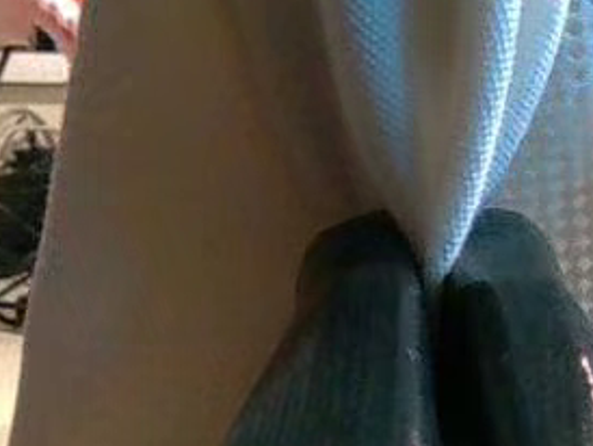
Prompt: The spot at pixel 477,315 to the spot at pixel 338,87, how far in centimetres? Just the number.
Response: 2.5

Prompt: Would you say the spot at pixel 223,113 or the spot at pixel 531,397 is farther from the camera?
Response: spot at pixel 223,113

Prompt: camera to the spot at pixel 477,315 distance pls
Report lengths in centimetres. Just the number.
Response: 7.5

Prompt: At what distance from the camera does the spot at pixel 254,182 appear in centimetres? Just the number.
Response: 9.8

Prompt: What is the distance between the camera and the spot at pixel 338,87 in centimetres? Just the number.
Response: 8.2

